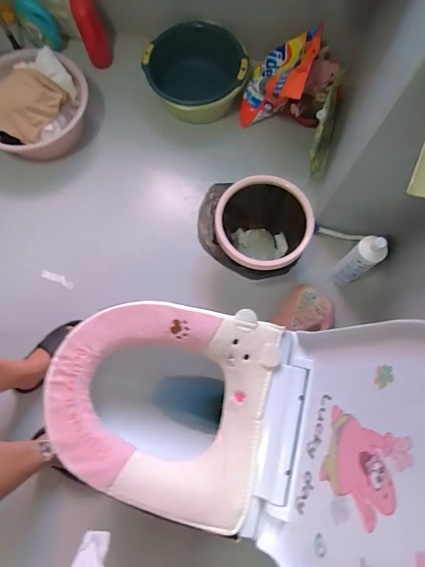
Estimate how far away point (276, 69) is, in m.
1.127
